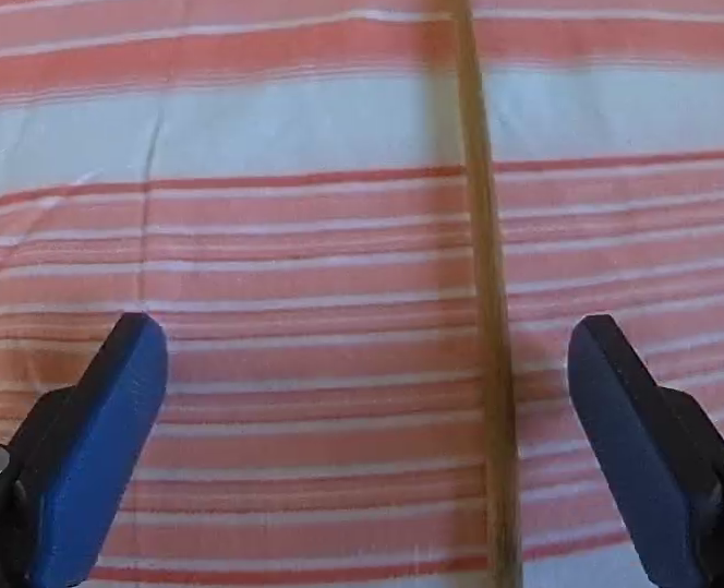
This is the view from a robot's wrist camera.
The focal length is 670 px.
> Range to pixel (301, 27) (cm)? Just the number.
15.6
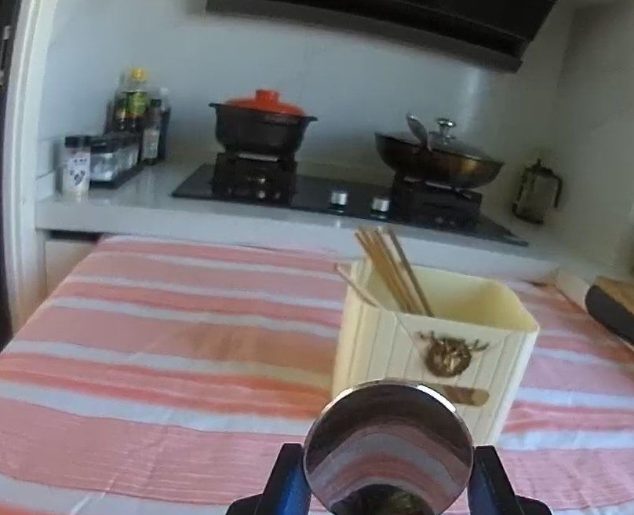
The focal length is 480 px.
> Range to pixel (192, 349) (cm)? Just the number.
49.4
